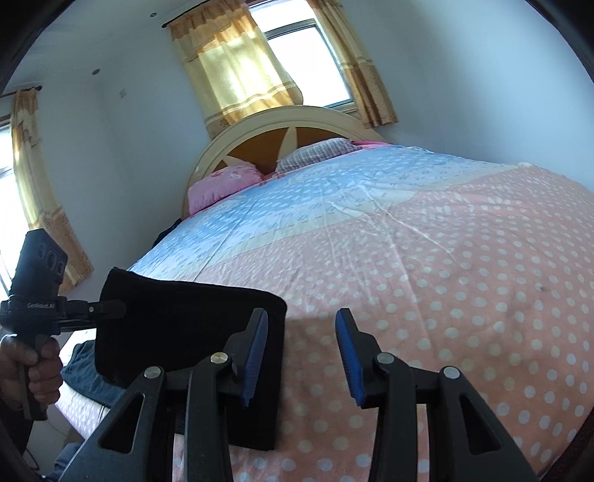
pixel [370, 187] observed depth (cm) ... 56.9
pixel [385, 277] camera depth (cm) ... 23.1
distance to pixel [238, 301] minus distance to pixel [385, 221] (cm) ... -16.2
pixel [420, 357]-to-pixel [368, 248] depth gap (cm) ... 16.2
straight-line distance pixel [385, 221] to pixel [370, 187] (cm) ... 24.7
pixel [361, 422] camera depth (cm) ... 12.1
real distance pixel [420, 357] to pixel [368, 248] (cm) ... 18.3
